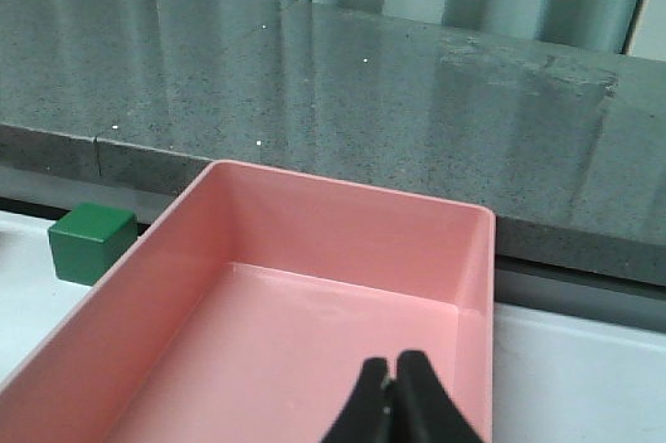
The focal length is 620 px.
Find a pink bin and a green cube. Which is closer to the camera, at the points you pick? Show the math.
Pink bin: at (176, 398), depth ≈ 42.6 cm
Green cube: at (93, 234), depth ≈ 50.2 cm
Compare the depths: 42.6 < 50.2
Answer: pink bin
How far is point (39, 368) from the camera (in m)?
0.32
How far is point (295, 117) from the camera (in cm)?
63.9
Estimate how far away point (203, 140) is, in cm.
56.4
